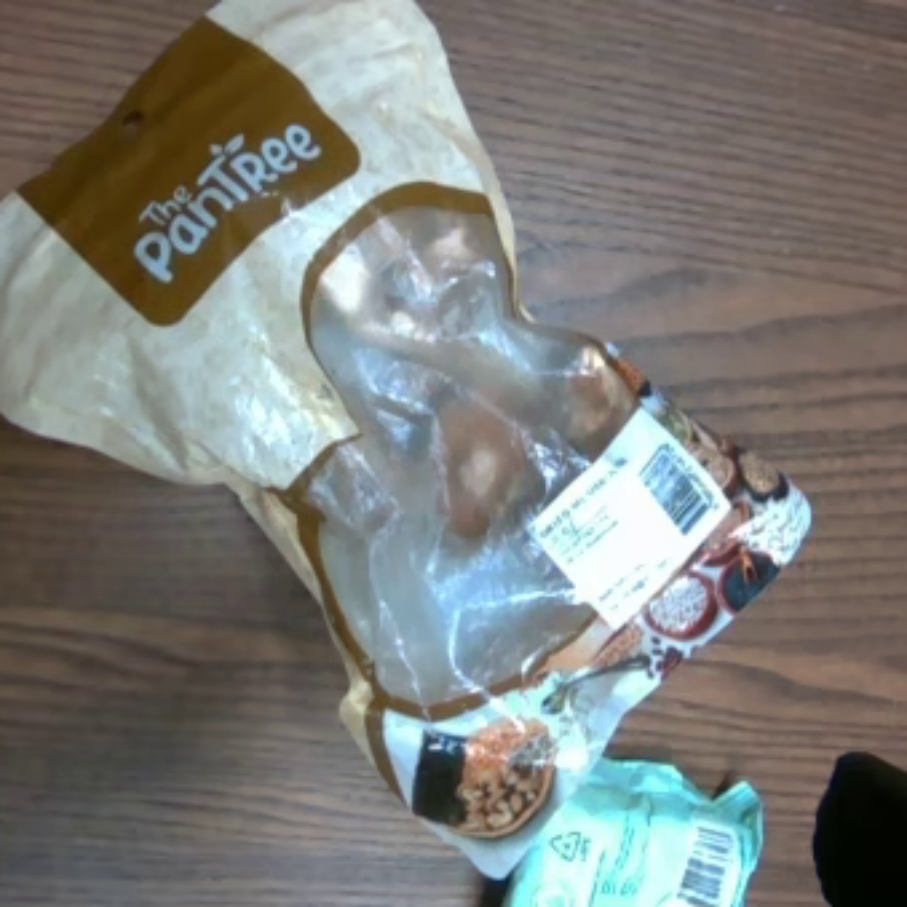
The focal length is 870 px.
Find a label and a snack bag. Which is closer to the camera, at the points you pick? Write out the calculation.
Label: pixel (635, 517), depth ≈ 23.2 cm
Snack bag: pixel (223, 306), depth ≈ 19.9 cm
Compare the depths: 19.9 < 23.2
Answer: snack bag
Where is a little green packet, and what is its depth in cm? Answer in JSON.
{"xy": [627, 886], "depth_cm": 25.7}
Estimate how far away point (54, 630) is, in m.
0.245
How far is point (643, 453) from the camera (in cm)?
23.3
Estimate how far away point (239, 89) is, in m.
0.211
